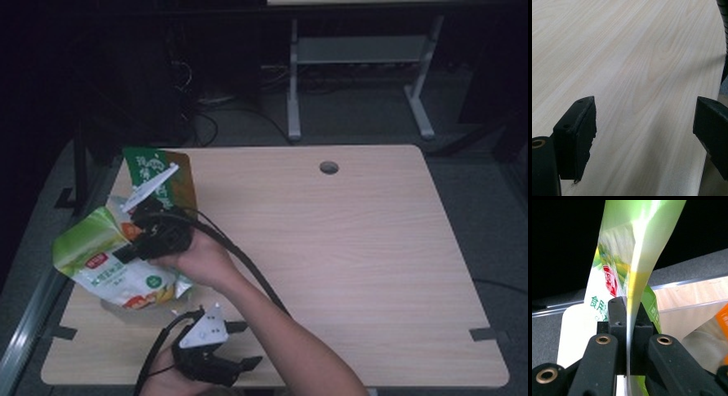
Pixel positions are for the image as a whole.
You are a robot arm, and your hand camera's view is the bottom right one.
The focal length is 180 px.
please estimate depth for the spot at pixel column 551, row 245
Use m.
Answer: 0.776 m
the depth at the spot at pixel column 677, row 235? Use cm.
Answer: 93.4 cm
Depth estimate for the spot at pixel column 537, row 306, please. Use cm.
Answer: 120.6 cm
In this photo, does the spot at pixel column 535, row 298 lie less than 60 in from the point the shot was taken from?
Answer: yes
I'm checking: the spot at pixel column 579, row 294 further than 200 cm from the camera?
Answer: no
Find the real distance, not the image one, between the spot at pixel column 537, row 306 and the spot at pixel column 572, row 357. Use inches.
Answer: 42.6 in
